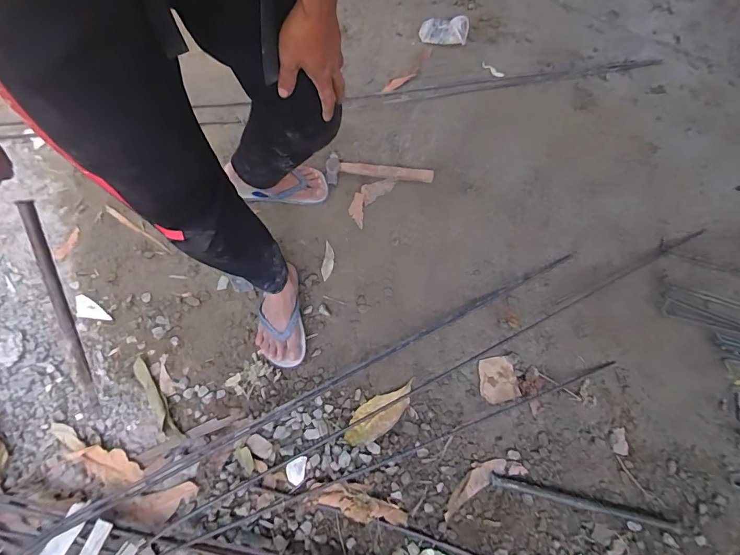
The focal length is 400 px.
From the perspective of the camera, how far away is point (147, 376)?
912mm

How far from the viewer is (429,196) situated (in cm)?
111.4

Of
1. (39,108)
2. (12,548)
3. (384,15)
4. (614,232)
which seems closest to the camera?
(39,108)

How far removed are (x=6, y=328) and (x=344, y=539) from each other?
92.2cm

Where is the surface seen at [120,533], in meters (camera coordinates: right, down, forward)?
(-0.476, 0.490, 0.763)

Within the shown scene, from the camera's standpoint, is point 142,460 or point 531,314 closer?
point 142,460

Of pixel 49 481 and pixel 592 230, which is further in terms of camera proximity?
pixel 592 230

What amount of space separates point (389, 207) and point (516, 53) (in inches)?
28.06

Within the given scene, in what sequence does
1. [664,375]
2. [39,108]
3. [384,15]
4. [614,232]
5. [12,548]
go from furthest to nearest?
[384,15], [614,232], [664,375], [12,548], [39,108]

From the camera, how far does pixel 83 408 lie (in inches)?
35.63

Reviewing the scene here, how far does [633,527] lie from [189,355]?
1.060 metres

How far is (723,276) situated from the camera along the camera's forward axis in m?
1.060

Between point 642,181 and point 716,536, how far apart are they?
34.86 inches

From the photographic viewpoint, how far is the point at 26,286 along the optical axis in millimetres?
997

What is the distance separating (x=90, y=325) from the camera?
3.166 ft

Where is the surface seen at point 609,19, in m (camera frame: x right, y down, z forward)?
(0.814, -0.878, 1.357)

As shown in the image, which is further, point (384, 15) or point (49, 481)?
point (384, 15)

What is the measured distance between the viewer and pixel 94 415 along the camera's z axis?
89.7cm

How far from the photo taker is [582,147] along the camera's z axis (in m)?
1.162

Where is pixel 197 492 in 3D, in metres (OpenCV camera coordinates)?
(-0.365, 0.456, 0.847)

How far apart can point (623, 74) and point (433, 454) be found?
4.232ft

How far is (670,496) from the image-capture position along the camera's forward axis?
88.7cm

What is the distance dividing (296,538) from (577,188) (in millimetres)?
1131
